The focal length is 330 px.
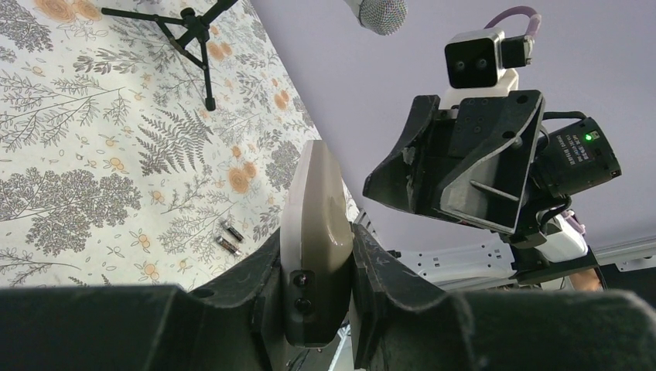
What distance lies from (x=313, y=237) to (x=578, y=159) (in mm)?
284

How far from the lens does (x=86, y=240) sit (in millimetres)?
333

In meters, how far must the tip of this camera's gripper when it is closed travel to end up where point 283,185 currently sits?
0.518

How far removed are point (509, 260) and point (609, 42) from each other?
0.472 meters

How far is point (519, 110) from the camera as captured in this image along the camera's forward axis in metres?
0.226

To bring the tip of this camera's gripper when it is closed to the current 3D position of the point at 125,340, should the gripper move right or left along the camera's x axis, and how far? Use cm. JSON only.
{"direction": "left", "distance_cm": 1.7}

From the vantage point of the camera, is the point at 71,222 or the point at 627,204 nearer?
the point at 71,222

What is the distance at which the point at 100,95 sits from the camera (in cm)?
40.1

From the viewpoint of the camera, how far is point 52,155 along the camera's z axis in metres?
0.335

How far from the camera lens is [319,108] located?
884 mm

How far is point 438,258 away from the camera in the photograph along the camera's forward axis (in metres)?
0.578

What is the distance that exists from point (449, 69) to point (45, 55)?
1.403 ft

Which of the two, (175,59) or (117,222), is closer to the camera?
(117,222)

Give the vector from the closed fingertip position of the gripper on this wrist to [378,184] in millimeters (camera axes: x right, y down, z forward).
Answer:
(35, -22, 75)

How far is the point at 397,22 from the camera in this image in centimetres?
33.7

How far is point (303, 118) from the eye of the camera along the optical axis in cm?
83.6

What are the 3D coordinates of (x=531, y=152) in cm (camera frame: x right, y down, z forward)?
(14.0, -2.5, 22.8)

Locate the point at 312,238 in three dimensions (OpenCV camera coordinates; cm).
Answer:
(-0.5, 1.4, 9.5)

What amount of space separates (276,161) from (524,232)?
18.06 inches

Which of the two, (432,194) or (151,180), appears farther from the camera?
(151,180)

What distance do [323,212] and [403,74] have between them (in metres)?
0.762

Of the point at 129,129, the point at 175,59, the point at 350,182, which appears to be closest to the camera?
the point at 129,129

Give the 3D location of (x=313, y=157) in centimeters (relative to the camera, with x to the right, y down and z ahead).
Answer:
(-0.6, -1.1, 11.9)

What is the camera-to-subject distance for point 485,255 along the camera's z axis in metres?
0.562

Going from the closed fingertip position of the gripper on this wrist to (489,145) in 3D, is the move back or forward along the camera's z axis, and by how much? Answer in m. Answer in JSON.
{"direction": "forward", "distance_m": 0.065}

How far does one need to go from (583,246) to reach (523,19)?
1.472 ft

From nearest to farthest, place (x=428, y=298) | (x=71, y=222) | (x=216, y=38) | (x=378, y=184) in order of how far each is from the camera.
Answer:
(x=428, y=298) < (x=378, y=184) < (x=71, y=222) < (x=216, y=38)
